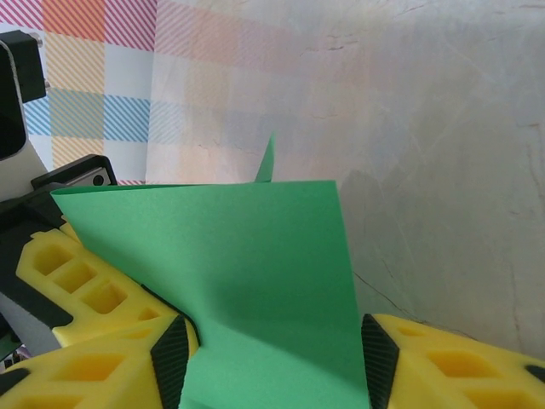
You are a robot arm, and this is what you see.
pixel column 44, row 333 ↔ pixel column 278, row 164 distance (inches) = 4.7
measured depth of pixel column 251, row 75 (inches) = 8.0
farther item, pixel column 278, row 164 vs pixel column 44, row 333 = pixel column 278, row 164
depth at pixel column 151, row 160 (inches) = 23.4
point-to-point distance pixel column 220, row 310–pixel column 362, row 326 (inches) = 1.5
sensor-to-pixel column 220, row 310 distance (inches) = 3.7
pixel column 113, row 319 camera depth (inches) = 3.9
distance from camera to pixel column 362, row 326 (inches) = 3.4
